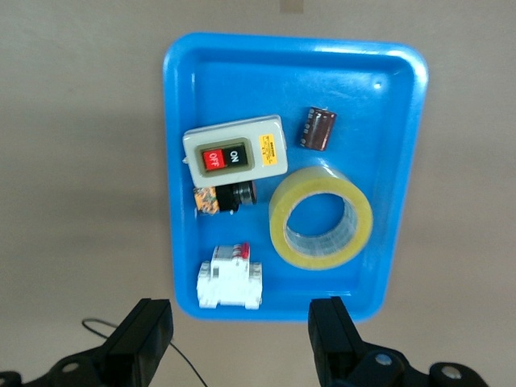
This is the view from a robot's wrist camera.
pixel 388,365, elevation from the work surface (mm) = 287
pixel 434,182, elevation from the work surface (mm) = 0
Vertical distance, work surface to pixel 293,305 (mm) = 18
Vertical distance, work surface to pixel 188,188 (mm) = 21
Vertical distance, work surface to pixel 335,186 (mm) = 48
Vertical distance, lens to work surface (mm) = 357
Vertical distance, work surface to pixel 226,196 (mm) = 30
